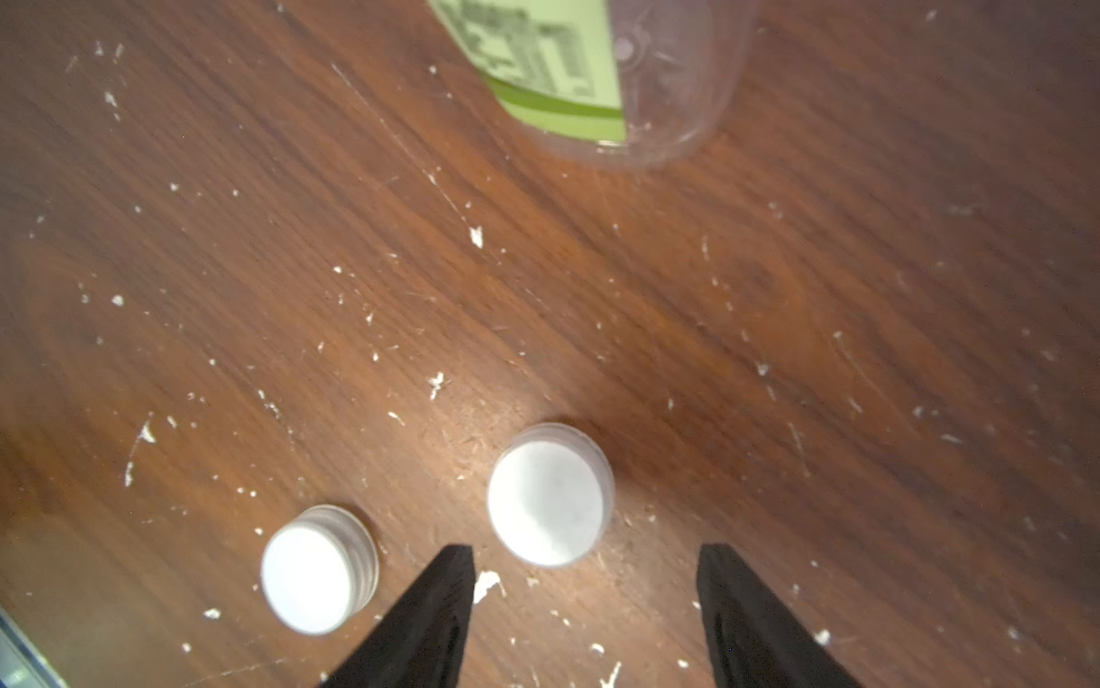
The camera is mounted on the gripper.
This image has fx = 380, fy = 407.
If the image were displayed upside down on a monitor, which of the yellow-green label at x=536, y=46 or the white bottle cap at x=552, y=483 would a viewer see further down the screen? the yellow-green label
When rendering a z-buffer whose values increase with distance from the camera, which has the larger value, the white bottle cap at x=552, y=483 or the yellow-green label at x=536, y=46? the white bottle cap
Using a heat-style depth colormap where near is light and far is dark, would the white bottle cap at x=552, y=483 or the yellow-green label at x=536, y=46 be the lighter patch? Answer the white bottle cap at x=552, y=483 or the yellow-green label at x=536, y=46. the yellow-green label
